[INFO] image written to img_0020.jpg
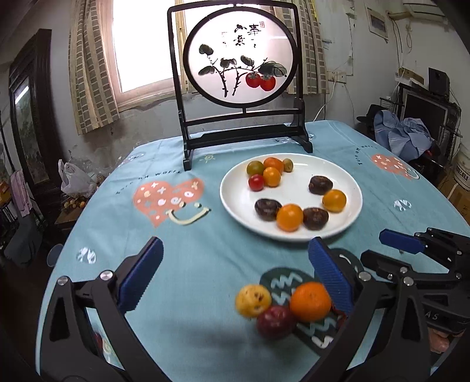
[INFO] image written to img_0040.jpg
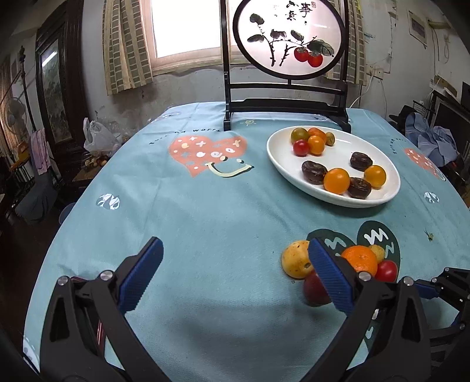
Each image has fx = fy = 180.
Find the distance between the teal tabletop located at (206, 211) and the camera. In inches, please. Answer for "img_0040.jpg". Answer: Depth: 9.0 in.
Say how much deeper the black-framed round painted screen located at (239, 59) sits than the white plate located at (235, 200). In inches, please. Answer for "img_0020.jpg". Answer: Something like 2.7 in.
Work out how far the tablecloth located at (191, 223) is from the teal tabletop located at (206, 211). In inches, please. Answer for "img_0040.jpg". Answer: Around 1.0 in, point to point.
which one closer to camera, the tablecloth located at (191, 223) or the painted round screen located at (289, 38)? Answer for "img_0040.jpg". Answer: That would be the tablecloth.
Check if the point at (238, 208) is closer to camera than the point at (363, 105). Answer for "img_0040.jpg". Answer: yes
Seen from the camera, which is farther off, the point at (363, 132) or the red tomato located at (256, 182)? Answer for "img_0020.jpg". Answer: It would be the point at (363, 132).
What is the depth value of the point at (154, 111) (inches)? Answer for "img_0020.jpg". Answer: It's about 38.6 in away.
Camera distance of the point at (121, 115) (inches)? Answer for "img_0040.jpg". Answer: That's 42.3 in.
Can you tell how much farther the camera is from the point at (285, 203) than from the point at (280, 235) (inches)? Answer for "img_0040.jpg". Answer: Approximately 1.4 in.
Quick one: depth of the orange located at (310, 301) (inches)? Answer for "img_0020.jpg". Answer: Its depth is about 5.5 in.
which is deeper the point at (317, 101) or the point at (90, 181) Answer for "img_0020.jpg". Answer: The point at (317, 101).
